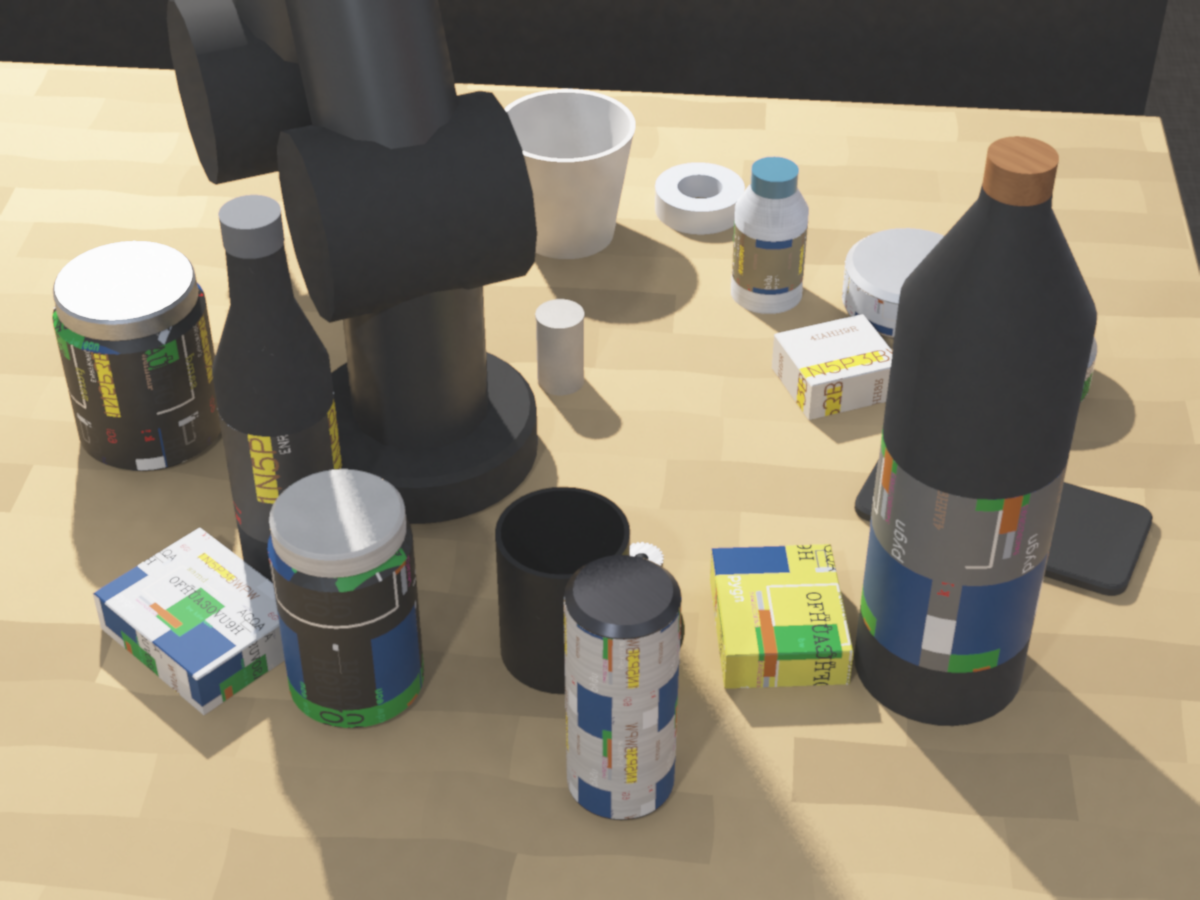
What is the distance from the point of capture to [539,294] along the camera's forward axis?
1.259 m

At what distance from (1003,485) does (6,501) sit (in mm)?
577

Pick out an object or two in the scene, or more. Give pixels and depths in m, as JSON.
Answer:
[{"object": "bottle", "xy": [770, 238], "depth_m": 1.205}]

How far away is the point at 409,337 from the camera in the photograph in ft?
3.390

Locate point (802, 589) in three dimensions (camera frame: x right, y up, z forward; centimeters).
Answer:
(10.7, -7.4, 101.2)

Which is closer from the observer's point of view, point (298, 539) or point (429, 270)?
point (298, 539)

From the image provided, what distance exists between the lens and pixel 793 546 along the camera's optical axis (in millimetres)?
1038

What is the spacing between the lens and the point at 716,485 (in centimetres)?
111.5

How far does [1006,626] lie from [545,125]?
21.04 inches

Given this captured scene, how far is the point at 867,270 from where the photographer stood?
4.003ft

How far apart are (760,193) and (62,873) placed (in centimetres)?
58.6

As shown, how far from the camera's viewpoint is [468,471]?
3.518 ft

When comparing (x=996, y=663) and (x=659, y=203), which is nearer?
(x=996, y=663)

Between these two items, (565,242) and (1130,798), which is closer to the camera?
(1130,798)

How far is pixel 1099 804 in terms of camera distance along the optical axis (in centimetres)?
93.5

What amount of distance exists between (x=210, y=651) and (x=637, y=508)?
263 mm

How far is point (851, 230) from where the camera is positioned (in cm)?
131.7

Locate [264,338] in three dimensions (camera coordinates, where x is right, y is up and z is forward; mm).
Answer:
(-166, 55, 942)
